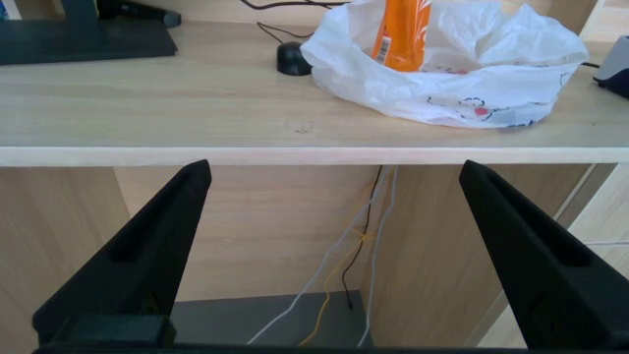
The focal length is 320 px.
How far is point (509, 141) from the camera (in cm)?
32.7
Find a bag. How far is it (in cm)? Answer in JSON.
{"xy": [468, 91], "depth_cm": 31.0}
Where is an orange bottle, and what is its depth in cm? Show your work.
Location: (400, 39)
Edge pixels: (380, 30), (424, 37)
Apparent span = √((424 − 380)² + (37 − 30)²) = 45 px
Real span ≈ 5.6 cm
Distance = focal length × real span ÷ apparent span = 320 × 5.6 ÷ 45 = 39.8 cm
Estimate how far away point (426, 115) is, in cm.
33.3
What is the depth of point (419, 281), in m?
0.760
